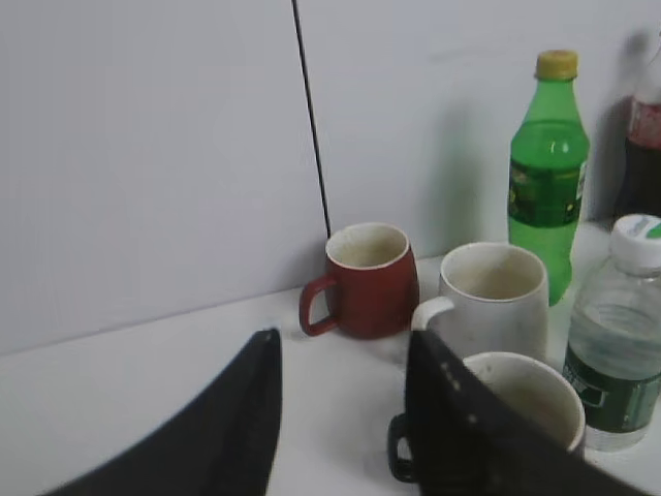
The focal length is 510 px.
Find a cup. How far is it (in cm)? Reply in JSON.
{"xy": [368, 283], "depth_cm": 44.2}
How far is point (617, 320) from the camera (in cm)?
31.1
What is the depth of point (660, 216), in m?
0.543
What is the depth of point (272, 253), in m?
0.540
